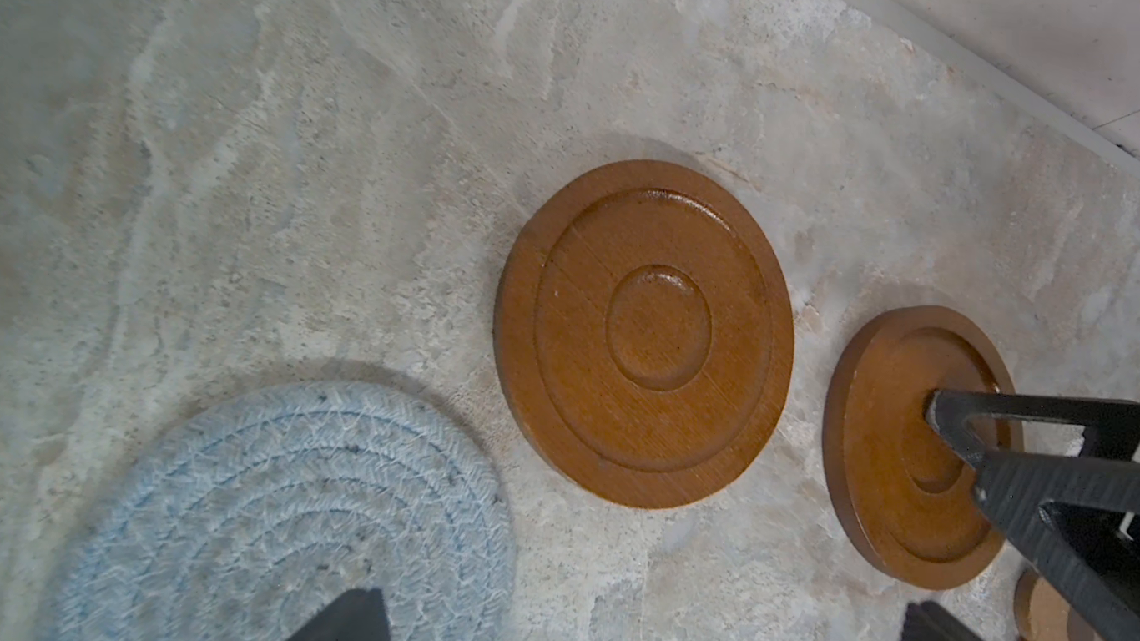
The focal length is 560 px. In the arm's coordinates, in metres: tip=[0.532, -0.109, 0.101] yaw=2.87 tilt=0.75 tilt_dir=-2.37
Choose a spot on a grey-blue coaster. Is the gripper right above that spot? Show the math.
Grey-blue coaster: pixel (318, 488)
Going straight down, the gripper lands at: (516, 520)
Error right in the image: about -0.054 m
Error up in the image: about 0.013 m
Image right, in the arm's axes = (cos(yaw), sin(yaw)) = (cos(2.87), sin(2.87)) = (-0.963, 0.268)
Image up, in the arm's axes = (-sin(yaw), cos(yaw)) = (-0.268, -0.963)
Move = error right * image right + error up * image up = -0.054 * (-0.963, 0.268) + 0.013 * (-0.268, -0.963) = (0.049, -0.027) m
Goal = tip + move = (0.532, -0.109) + (0.049, -0.027) = (0.581, -0.136) m
Distance to move = sqrt(0.049^2 + (-0.027)^2) = 0.056 m
Lined up (within 0.02 m)? 0.056 >= 0.02, so no
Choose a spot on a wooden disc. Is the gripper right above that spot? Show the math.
Wooden disc: pixel (641, 315)
Going straight down, the gripper lands at: (516, 520)
Error right in the image: about 0.038 m
Error up in the image: about 0.060 m
Image right, in the arm's axes = (cos(yaw), sin(yaw)) = (cos(2.87), sin(2.87)) = (-0.963, 0.268)
Image up, in the arm's axes = (-sin(yaw), cos(yaw)) = (-0.268, -0.963)
Move = error right * image right + error up * image up = 0.038 * (-0.963, 0.268) + 0.060 * (-0.268, -0.963) = (-0.053, -0.048) m
Goal = tip + move = (0.532, -0.109) + (-0.053, -0.048) = (0.479, -0.157) m
Distance to move = sqrt((-0.053)^2 + (-0.048)^2) = 0.072 m
Lined up (within 0.02 m)? 0.072 >= 0.02, so no
